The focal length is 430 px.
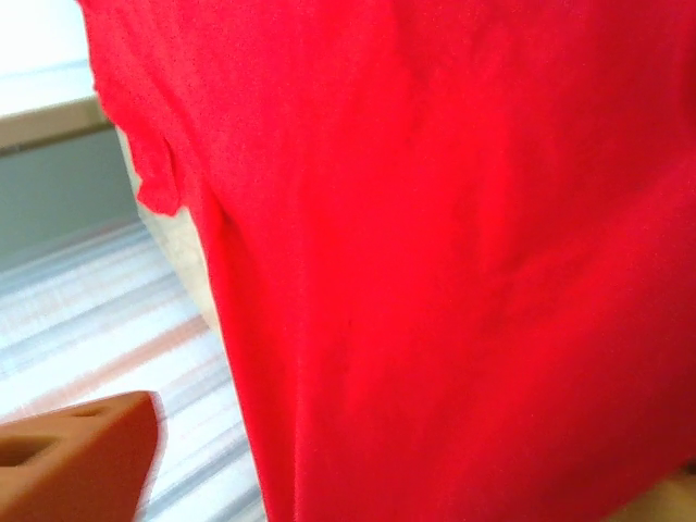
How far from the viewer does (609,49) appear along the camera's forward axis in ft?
0.324

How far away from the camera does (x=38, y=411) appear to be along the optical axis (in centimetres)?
65.3

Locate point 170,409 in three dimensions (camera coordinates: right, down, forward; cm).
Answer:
(-28.6, 24.6, 69.5)

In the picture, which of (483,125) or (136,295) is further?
(136,295)

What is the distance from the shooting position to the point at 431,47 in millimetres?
137

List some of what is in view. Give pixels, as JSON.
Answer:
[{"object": "shirt", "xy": [435, 272]}]

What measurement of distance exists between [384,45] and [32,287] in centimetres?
83.0

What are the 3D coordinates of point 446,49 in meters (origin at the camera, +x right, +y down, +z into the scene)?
(0.031, -0.065, 0.133)

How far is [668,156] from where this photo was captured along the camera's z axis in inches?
3.99

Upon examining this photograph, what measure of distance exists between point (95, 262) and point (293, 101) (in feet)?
2.412

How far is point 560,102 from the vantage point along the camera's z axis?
112mm

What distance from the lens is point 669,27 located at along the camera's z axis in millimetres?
90

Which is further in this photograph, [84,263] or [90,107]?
[84,263]

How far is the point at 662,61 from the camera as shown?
0.094 m

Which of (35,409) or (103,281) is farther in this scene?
(103,281)

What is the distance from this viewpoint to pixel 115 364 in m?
0.712

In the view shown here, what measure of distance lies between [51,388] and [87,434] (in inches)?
29.72

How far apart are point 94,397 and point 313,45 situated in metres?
0.704
